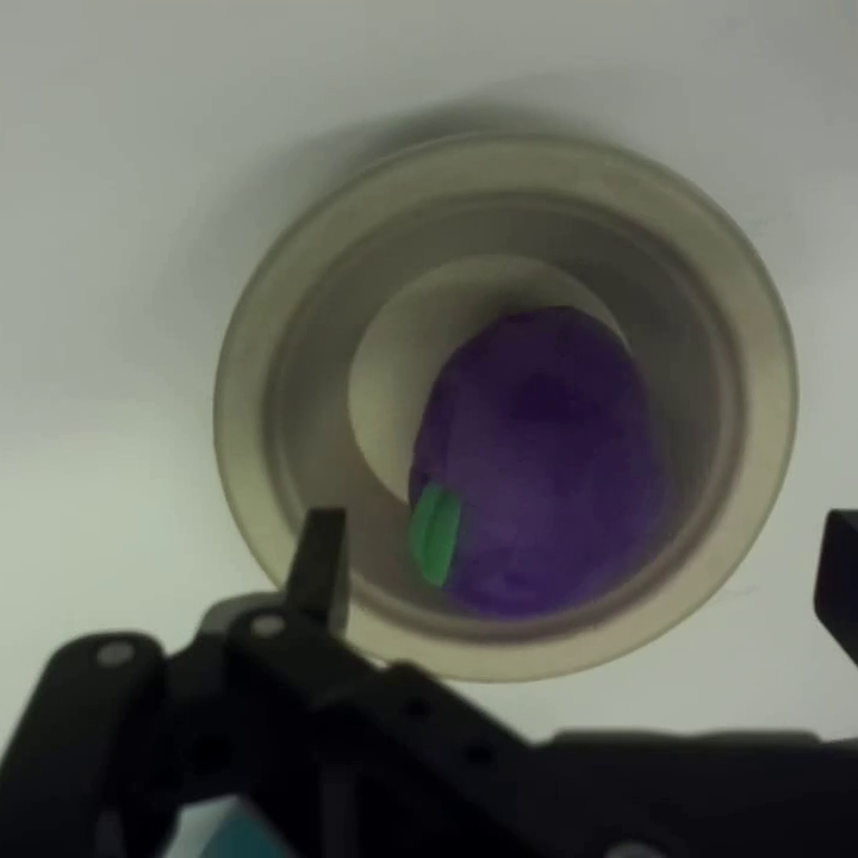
Does the tan bowl near (765, 406) measure wider than 10 inches across?
A) Yes
B) No
Answer: B
